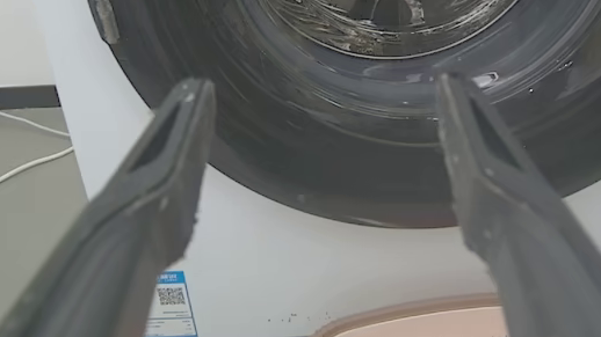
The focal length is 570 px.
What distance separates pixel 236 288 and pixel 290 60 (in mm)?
274

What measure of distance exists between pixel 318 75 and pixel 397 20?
0.090 metres

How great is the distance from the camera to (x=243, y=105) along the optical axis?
0.469m

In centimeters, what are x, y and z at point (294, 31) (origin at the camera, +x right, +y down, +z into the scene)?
(-0.7, -12.0, 49.7)

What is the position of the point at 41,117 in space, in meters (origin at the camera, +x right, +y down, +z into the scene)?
(-0.531, -0.106, 1.203)

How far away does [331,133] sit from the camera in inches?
19.29

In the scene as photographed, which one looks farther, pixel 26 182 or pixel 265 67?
pixel 26 182

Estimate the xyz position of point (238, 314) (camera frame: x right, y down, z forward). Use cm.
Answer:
(-6.8, 15.8, 67.6)

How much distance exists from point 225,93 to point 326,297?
0.957ft

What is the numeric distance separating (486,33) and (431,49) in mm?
54

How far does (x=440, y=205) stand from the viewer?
0.507 m

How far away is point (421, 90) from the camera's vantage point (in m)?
0.508

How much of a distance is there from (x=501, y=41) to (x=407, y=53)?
8.7cm

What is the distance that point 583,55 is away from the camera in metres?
0.437

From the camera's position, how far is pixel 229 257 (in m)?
0.620

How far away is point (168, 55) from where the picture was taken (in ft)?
1.444

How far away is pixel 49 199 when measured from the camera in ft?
3.273

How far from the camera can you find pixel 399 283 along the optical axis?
2.102 feet

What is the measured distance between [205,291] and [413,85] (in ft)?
1.044

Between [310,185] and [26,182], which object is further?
[26,182]
